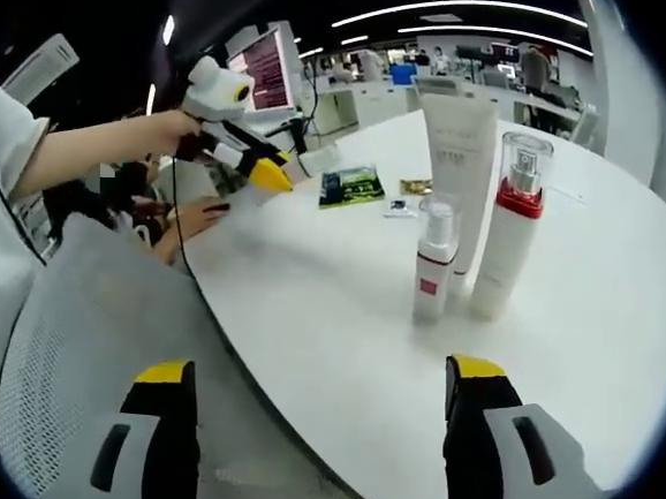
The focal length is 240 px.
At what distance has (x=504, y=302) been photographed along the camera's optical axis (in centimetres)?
18.2

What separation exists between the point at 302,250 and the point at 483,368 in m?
0.287

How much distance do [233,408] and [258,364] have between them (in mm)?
58

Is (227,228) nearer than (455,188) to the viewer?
No

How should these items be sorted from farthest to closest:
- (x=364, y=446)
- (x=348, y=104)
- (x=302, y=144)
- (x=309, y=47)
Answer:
1. (x=309, y=47)
2. (x=348, y=104)
3. (x=302, y=144)
4. (x=364, y=446)

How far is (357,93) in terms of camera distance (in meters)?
2.554

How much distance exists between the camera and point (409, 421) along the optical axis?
15.2cm

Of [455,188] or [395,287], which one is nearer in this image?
[455,188]

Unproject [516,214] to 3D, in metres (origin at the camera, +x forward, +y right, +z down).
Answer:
(0.133, 0.127, -0.025)

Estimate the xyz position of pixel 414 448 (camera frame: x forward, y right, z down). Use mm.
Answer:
(133, 65, 151)

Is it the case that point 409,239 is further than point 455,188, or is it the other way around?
point 409,239

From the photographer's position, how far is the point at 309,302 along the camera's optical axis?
0.269 meters

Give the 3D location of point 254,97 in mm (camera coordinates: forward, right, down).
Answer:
(605, -230, -461)

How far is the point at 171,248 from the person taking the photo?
432mm

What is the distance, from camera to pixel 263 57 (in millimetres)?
472

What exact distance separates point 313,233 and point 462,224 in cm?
23.0

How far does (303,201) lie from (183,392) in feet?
1.362

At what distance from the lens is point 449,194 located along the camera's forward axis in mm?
178

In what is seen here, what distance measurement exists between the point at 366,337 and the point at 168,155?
33.3 centimetres

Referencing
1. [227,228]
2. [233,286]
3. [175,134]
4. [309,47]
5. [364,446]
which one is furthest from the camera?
[309,47]

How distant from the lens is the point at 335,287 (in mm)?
279

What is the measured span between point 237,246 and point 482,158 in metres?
0.367

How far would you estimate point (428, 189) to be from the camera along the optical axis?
40.0 centimetres
